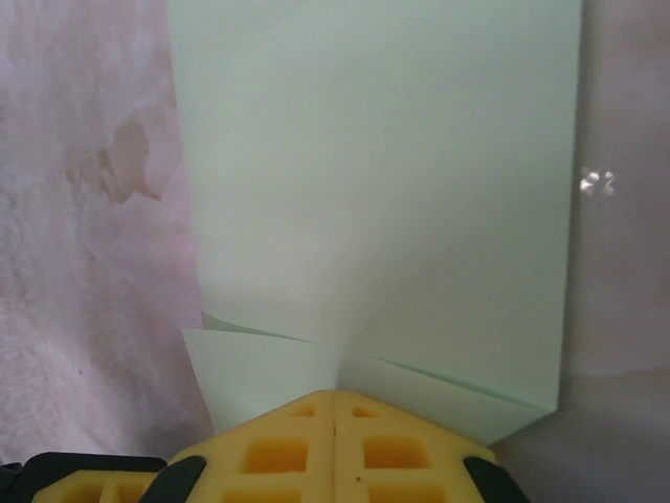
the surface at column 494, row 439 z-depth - 0.07 m
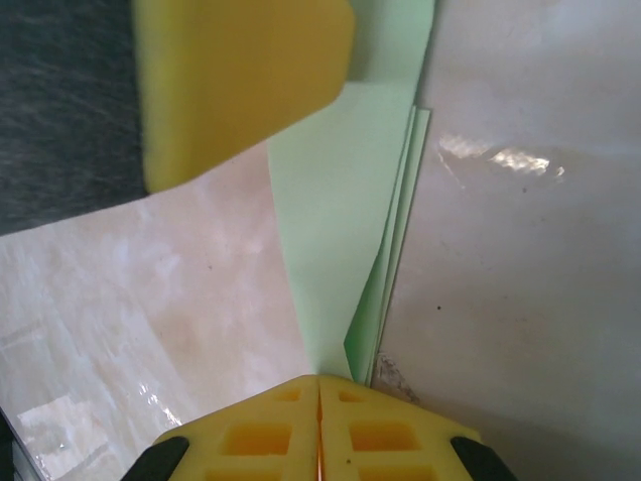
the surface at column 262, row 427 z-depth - 0.07 m
